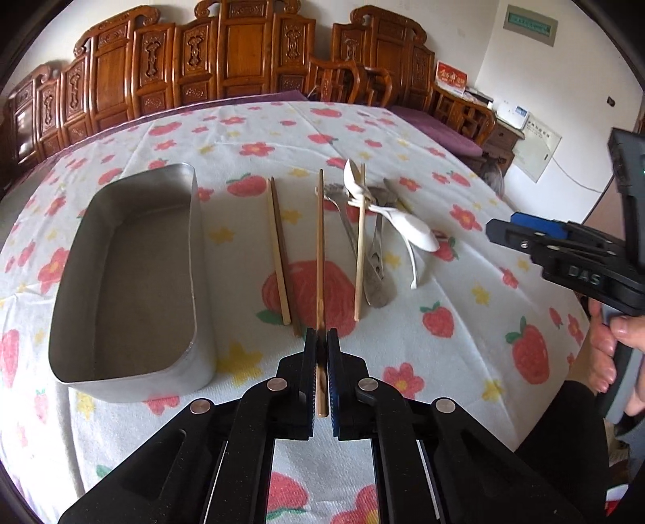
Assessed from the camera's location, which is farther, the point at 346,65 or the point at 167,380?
the point at 346,65

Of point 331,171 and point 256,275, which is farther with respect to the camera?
point 331,171

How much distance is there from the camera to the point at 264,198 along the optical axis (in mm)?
267

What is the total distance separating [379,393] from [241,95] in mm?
1320

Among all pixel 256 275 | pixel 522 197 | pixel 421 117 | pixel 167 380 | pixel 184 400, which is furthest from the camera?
pixel 522 197

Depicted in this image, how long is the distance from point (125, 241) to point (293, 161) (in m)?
0.245

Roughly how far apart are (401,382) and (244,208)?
22.5cm

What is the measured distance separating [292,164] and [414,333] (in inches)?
10.51

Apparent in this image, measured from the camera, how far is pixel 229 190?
0.269 meters

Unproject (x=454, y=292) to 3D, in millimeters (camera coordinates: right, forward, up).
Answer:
(133, 224, -18)

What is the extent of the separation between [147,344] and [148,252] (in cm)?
9.7

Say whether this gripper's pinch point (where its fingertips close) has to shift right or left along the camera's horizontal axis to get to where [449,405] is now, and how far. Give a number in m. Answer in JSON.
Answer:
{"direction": "right", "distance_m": 0.039}

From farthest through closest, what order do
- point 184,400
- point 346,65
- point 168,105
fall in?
point 168,105 > point 346,65 > point 184,400

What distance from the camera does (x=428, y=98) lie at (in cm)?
117.9

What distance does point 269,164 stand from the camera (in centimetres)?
31.5

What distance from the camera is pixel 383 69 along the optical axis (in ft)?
2.110

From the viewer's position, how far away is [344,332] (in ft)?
0.602

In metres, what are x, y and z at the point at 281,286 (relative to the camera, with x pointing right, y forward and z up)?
(-0.033, 0.196, -0.010)

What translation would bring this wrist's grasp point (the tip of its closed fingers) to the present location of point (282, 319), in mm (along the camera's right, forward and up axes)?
(-29, 49, 1)

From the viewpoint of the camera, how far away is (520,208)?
4.310 ft

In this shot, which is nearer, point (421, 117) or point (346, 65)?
point (346, 65)

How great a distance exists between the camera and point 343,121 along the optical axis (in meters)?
0.483

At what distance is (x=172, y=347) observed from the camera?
0.503ft

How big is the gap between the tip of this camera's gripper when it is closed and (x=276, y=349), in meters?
0.052

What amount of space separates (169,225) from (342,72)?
34.14 inches

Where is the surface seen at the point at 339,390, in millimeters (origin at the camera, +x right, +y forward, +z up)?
(6, 73, -37)

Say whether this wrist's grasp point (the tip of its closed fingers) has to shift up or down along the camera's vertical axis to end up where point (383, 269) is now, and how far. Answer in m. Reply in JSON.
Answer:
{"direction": "up", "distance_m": 0.039}
